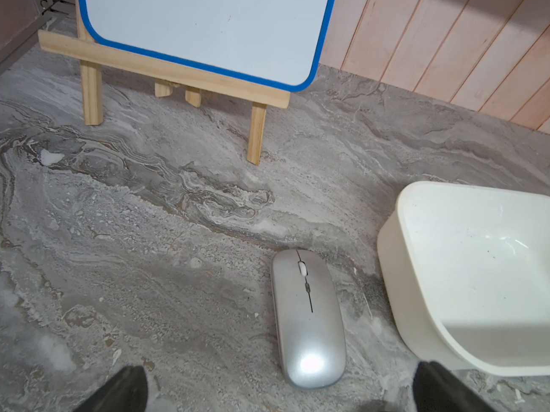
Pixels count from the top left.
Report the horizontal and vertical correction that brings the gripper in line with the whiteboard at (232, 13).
0.041 m to the left and 0.120 m up should do it.

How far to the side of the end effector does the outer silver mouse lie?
Roughly 0.021 m to the right.

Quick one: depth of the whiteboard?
Somewhere near 0.245 m.

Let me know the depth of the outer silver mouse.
About 0.235 m.

